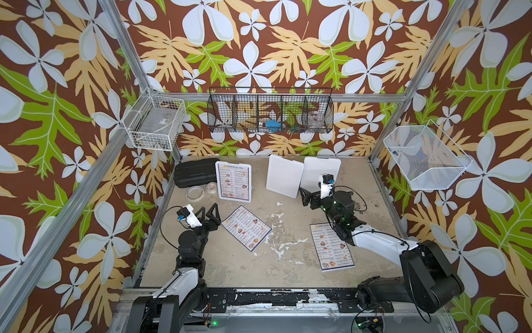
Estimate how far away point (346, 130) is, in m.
1.13
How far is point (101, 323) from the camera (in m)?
0.66
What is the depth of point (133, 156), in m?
0.85
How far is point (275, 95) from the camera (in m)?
0.93
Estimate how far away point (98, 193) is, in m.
0.67
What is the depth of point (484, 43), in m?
0.62
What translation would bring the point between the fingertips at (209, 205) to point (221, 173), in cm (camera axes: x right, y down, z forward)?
2.3, -13.1, 12.5
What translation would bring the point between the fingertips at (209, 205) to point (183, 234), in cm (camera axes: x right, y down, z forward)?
-3.5, 6.8, -18.0
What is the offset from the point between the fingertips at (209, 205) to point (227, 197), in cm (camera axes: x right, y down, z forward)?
3.7, -1.2, 20.0
